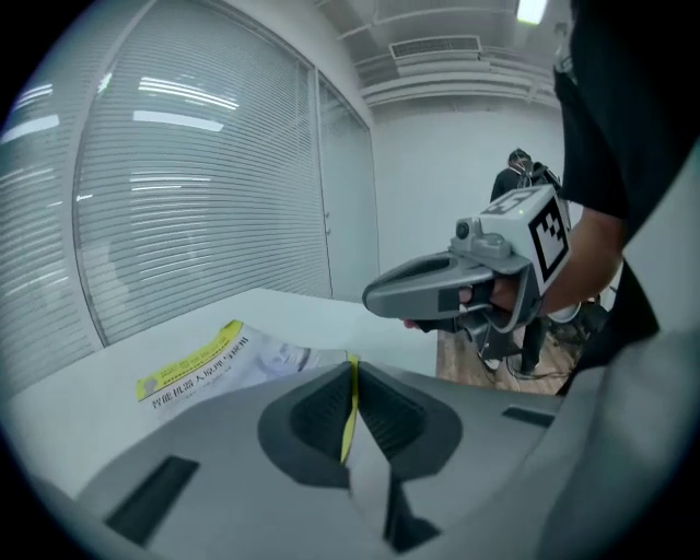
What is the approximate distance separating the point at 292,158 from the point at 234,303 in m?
0.732

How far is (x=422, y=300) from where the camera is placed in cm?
12.0

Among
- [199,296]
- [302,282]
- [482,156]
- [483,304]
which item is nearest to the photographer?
[483,304]

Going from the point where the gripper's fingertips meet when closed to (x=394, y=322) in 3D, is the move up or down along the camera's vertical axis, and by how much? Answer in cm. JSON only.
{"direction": "down", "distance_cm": 2.9}

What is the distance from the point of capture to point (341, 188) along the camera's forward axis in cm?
111.1

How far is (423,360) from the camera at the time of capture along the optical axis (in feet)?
0.675

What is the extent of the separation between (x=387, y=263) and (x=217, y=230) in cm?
174.2

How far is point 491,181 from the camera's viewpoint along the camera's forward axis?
1.329 meters

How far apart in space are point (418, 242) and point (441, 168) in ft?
2.885

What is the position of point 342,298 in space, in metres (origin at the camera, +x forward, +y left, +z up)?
(1.225, 0.065, -0.138)

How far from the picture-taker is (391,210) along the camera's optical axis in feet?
5.833

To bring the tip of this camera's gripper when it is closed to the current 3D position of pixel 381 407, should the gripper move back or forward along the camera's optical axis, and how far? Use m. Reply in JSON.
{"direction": "back", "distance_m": 0.034}

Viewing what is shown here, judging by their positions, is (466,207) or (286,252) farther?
(466,207)

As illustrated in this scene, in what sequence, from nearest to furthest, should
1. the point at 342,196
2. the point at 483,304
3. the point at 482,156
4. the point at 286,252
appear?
the point at 483,304, the point at 286,252, the point at 342,196, the point at 482,156

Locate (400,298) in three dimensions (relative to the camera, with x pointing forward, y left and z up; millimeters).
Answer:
(127, -39, -15)

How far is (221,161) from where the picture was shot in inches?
16.16

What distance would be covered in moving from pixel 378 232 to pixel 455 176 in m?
1.085

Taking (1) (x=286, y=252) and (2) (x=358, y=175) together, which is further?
(2) (x=358, y=175)

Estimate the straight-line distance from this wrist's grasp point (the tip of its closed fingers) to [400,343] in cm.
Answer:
15.8

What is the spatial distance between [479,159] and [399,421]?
7.694 feet

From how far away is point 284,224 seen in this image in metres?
0.710

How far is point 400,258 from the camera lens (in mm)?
1891

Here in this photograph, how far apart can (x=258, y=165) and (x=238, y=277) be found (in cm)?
46.0

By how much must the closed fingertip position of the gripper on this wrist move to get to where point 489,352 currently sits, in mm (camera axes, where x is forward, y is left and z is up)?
(16, -127, -18)

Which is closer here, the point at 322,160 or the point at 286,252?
the point at 286,252

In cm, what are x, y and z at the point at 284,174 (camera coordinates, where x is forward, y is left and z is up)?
(66.8, 31.3, 49.6)

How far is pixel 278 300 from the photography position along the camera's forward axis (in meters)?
0.445
